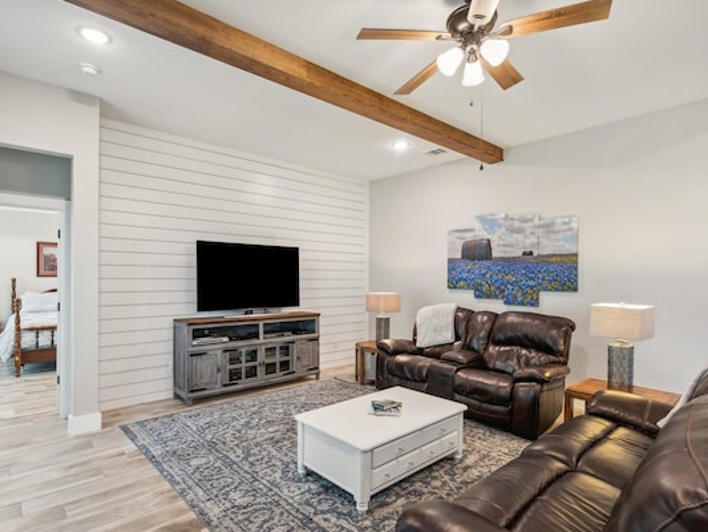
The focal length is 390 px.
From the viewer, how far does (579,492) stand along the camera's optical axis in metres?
1.65

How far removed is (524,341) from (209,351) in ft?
10.5

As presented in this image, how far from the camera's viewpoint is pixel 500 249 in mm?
4736

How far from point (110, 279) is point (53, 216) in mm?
4361

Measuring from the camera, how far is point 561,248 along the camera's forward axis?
4.28m

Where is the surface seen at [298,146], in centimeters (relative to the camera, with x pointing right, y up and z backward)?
(-67, 141, -470)

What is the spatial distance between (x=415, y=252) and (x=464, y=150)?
1.73 meters

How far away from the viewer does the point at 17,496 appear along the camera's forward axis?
231 centimetres

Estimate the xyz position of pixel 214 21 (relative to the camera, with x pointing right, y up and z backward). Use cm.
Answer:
(-84, 145, -236)

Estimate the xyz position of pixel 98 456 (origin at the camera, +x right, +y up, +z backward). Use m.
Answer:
(-1.88, -1.41, -2.83)

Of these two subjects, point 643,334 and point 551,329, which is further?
point 551,329

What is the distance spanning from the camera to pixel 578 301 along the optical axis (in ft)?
13.7

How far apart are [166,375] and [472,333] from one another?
335 cm

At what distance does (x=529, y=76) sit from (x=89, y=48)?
3.15 metres

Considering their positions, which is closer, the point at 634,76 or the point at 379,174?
the point at 634,76

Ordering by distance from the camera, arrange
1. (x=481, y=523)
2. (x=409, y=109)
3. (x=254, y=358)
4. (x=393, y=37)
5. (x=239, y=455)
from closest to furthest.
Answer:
(x=481, y=523) < (x=393, y=37) < (x=239, y=455) < (x=409, y=109) < (x=254, y=358)

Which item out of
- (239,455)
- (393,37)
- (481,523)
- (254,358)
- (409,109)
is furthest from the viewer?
(254,358)

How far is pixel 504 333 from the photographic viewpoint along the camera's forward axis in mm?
4088

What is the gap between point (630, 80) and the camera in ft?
10.3

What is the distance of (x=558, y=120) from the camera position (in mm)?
3926

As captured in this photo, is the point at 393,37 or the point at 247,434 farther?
the point at 247,434

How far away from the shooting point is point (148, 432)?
3247 millimetres

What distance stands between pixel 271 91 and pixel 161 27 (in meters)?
1.15
